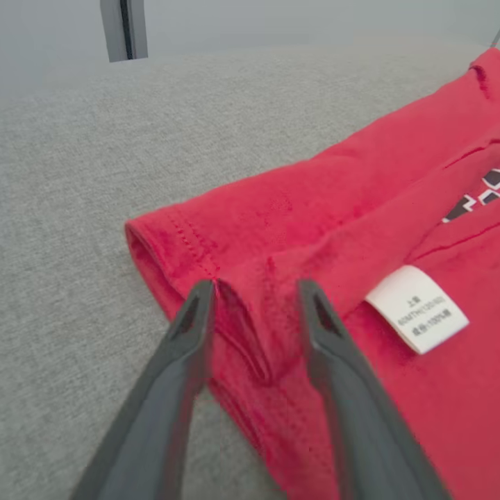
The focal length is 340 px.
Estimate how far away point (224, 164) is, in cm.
18.4
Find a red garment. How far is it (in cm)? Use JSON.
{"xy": [355, 212], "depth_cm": 16.4}
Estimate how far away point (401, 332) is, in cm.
11.7
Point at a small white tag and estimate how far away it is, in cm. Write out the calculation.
Location: (407, 297)
Endpoints: (386, 276), (445, 339)
Size in the image = √((445 - 386)² + (339 - 276)²) = 86 px
Physical size ≈ 3.0 cm
Distance from the camera = focal length × physical size / size in the image = 340 × 3.0 / 86 = 11.9 cm
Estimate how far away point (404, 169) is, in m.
0.194
